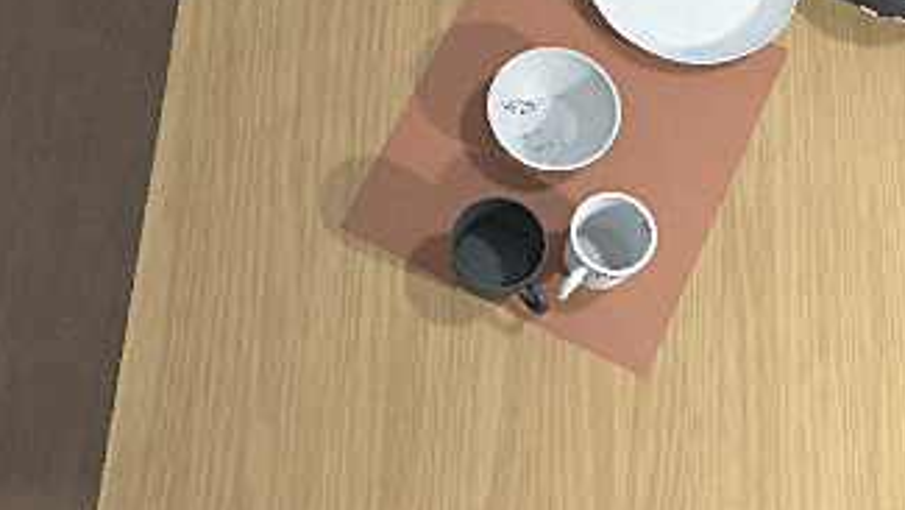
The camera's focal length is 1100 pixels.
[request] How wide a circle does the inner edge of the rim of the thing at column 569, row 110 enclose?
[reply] 5 in
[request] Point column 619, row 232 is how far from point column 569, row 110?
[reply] 6 in
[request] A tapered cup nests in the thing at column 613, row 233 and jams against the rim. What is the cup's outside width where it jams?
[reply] 3 in
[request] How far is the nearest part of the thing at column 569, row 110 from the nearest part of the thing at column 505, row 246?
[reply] 2 in
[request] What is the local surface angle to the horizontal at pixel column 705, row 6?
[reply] 0°
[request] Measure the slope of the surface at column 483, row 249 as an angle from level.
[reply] 0°
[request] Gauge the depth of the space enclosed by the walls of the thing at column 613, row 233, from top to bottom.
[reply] 3 in
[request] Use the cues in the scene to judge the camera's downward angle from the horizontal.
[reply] 74°
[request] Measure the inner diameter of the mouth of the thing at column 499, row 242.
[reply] 3 in
